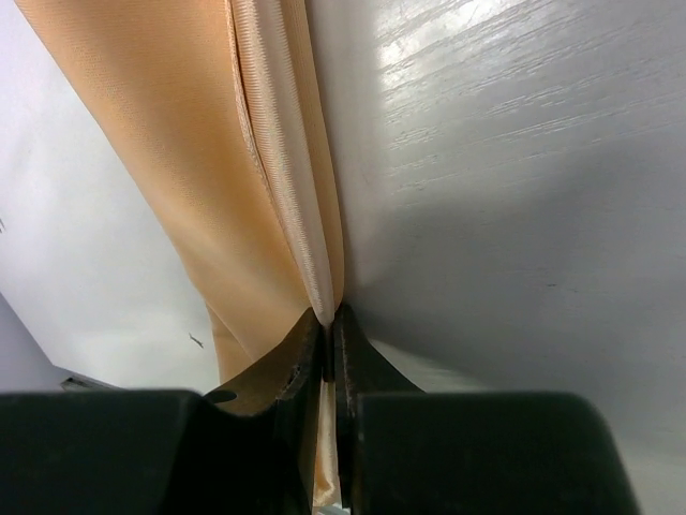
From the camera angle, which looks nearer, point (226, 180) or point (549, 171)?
point (549, 171)

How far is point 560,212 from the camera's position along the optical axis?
0.09 m

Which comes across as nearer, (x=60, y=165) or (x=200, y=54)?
(x=200, y=54)

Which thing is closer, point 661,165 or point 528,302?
point 661,165

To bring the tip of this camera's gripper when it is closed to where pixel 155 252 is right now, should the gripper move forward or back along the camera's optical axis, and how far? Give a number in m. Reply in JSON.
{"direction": "forward", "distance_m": 0.070}

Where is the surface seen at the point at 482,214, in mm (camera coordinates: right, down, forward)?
(33, -11, 101)

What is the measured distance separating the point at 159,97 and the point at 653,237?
5.50 inches

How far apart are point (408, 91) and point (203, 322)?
173mm

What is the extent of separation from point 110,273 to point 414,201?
0.789 feet

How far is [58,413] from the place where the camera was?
0.108ft

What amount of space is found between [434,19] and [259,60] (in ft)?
0.14

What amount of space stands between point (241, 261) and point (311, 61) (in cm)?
7.3

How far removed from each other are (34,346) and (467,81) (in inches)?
28.18

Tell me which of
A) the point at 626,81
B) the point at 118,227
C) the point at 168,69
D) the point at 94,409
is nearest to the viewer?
the point at 94,409

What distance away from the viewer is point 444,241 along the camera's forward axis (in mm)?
111

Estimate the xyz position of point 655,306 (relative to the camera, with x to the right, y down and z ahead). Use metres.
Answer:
(0.065, 0.010, 0.088)

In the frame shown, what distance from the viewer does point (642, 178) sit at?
0.257 ft

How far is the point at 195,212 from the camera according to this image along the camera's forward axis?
150mm

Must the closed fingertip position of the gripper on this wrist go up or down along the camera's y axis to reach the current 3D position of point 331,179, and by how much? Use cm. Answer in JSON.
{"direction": "up", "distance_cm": 4.2}

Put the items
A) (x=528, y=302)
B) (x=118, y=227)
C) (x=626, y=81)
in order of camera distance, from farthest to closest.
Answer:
(x=118, y=227)
(x=528, y=302)
(x=626, y=81)

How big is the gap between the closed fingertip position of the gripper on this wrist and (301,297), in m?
0.01

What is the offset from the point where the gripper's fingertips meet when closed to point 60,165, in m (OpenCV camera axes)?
(-0.159, -0.074, 0.093)

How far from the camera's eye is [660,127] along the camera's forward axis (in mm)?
73

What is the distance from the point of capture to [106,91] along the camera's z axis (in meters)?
0.14

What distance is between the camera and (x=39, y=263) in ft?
1.24

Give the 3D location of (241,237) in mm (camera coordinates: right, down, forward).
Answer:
(-36, -8, 146)

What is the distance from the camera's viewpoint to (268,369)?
3.51 inches
